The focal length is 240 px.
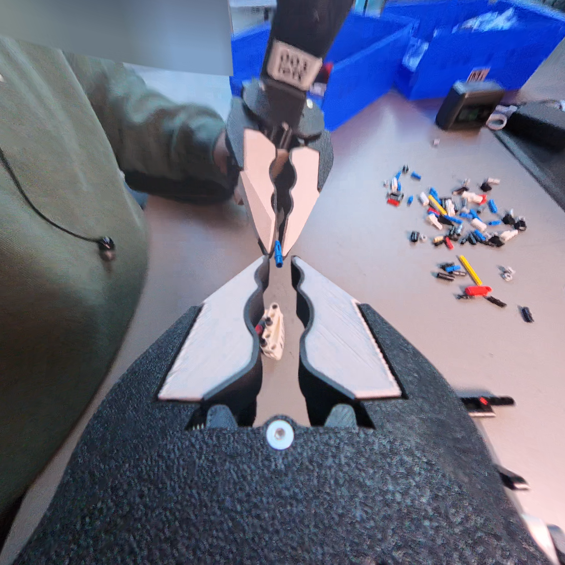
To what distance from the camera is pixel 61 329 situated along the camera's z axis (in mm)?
182

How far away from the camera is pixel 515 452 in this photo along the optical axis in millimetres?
183

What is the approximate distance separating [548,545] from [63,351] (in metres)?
0.312

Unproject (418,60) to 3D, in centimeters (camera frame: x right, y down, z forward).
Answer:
(29.1, -47.4, 50.7)

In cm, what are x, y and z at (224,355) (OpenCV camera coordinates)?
(-1.8, 2.3, 7.4)

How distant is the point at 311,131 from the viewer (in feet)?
0.659

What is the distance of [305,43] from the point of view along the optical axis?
171 millimetres

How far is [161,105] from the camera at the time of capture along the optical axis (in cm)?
30.1

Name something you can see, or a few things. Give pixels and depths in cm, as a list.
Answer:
- blue pin (278,258): 15.7 cm

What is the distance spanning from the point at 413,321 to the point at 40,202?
33.6cm

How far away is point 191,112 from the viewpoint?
0.298 metres

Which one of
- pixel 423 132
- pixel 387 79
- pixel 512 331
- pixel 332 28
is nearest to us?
pixel 332 28

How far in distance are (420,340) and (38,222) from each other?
334 mm

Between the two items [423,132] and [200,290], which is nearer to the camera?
[200,290]

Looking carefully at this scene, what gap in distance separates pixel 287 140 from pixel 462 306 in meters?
0.240

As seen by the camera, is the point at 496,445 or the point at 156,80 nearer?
the point at 496,445

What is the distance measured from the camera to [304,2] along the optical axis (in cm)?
14.7

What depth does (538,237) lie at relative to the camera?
0.298 metres
